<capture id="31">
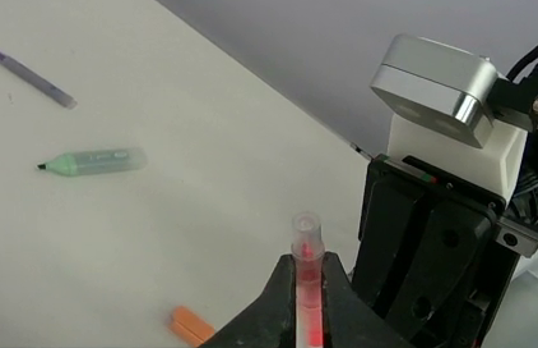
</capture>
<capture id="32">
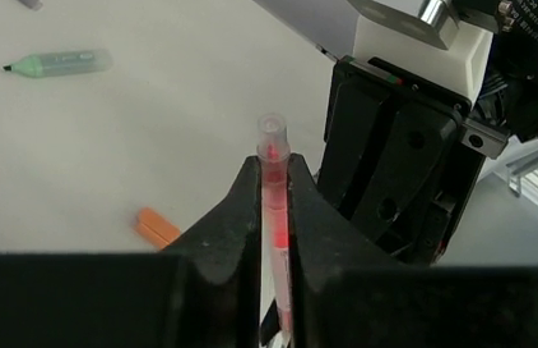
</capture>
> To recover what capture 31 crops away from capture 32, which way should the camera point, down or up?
Down.
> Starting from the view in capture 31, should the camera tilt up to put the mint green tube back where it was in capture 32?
No.
